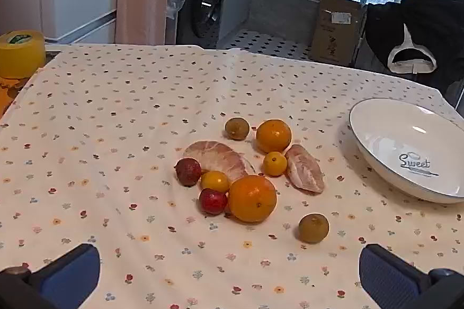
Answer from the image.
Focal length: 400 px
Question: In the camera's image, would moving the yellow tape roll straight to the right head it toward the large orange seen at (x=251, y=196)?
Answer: yes

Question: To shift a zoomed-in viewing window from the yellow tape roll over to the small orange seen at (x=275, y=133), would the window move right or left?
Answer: right

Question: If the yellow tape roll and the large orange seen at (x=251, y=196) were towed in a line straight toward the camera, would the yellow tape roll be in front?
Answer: no

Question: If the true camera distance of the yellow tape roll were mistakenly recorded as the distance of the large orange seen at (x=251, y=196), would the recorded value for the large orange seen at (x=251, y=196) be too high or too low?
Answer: too high

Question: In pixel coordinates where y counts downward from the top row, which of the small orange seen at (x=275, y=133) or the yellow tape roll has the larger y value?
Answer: the small orange

